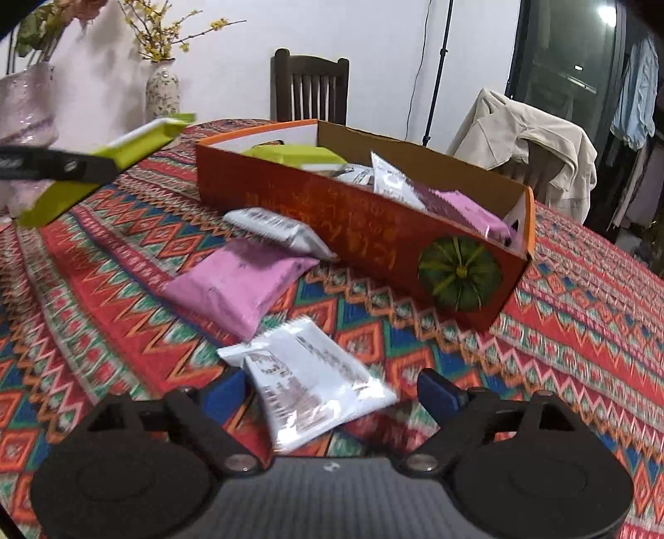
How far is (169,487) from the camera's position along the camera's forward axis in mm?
43

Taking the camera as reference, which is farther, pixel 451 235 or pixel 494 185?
pixel 494 185

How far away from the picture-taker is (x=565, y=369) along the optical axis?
18.9 cm

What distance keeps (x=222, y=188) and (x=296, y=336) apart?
7.75 inches

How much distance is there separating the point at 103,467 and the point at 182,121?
22.0 cm

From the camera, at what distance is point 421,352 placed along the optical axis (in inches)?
7.58

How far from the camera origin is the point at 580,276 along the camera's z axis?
310 mm

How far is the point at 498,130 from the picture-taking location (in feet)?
2.866

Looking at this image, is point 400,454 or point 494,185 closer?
point 400,454

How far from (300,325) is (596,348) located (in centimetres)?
27.2

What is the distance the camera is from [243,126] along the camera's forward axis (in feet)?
2.255

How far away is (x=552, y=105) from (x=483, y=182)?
1813 millimetres

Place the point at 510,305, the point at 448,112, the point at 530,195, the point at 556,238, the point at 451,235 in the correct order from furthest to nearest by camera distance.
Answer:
1. the point at 448,112
2. the point at 556,238
3. the point at 530,195
4. the point at 510,305
5. the point at 451,235

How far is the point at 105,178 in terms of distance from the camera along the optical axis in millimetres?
144

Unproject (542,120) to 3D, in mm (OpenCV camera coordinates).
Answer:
(748, -641, 773)

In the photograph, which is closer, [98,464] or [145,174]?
[98,464]

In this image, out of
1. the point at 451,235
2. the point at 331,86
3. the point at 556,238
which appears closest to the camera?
the point at 451,235

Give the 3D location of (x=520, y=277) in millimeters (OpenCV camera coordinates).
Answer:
(120, -14, 172)

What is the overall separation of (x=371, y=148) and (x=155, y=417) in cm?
43.0

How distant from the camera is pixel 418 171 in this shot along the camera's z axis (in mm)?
388

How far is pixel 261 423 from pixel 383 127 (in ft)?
5.402

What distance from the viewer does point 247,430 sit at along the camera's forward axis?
0.442ft

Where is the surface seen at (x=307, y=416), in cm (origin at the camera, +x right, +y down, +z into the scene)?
(-1.1, 4.9, 12.3)
